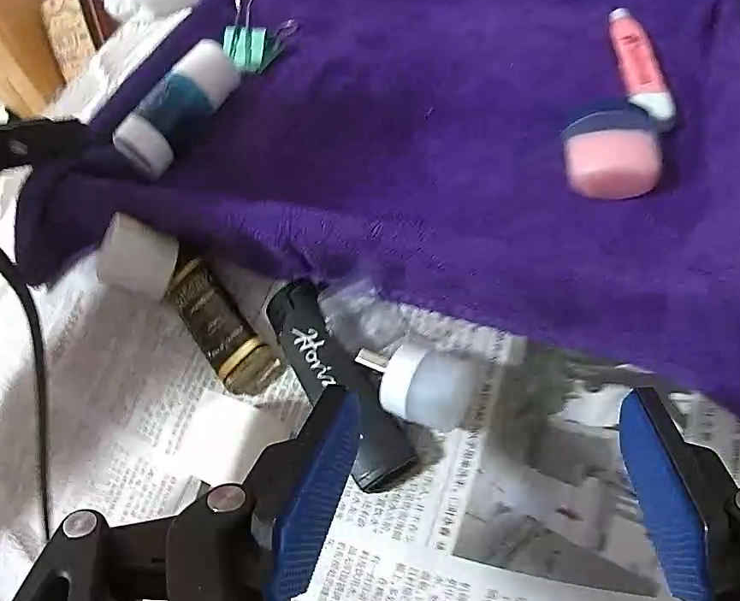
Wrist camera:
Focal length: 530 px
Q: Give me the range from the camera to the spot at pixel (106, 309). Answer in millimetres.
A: The camera is 241 mm from the spot at pixel (106, 309).
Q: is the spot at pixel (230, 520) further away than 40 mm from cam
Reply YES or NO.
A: YES
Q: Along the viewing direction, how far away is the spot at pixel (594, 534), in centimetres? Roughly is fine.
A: Maybe 13 cm.
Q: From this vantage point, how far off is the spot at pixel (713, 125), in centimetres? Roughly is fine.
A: Somewhere near 16 cm.
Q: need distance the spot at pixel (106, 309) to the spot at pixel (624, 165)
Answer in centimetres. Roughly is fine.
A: Around 24 cm.
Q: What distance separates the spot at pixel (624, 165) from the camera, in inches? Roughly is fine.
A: The spot at pixel (624, 165) sits about 6 in away.
